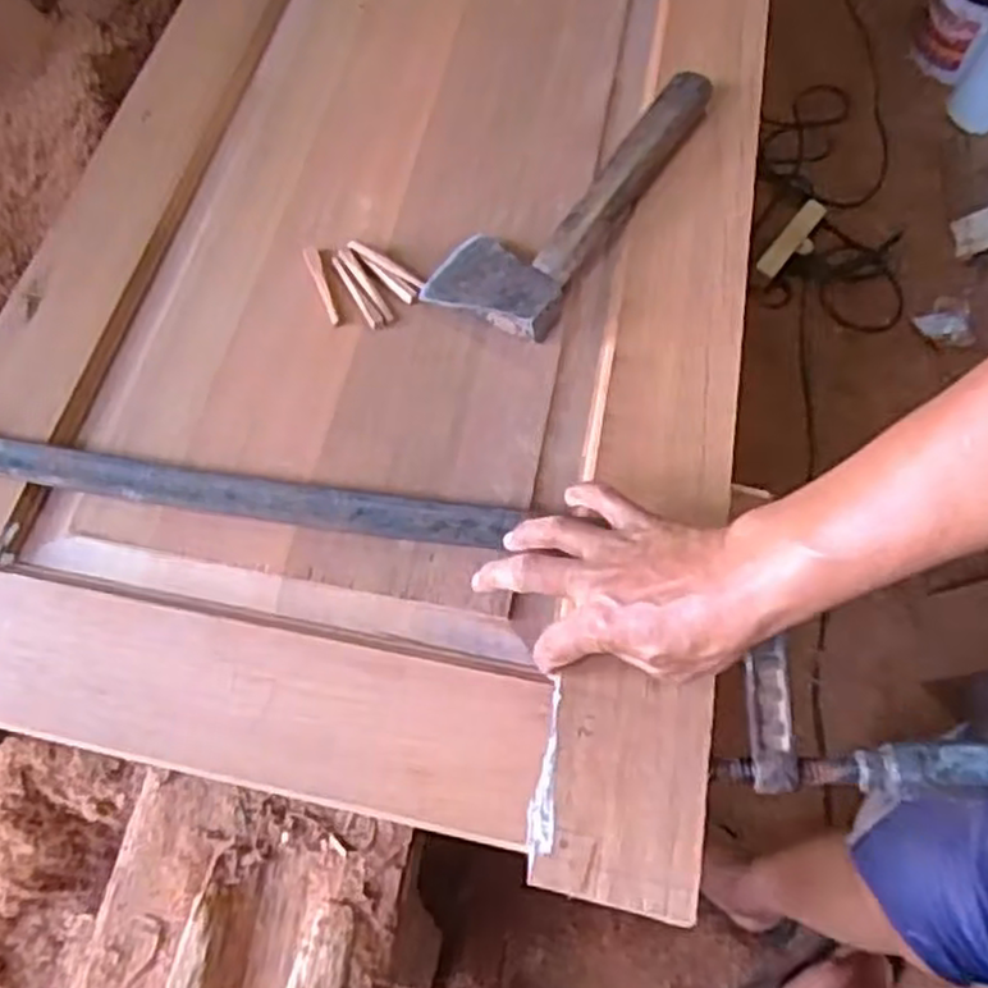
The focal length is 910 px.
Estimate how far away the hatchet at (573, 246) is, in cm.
77.7
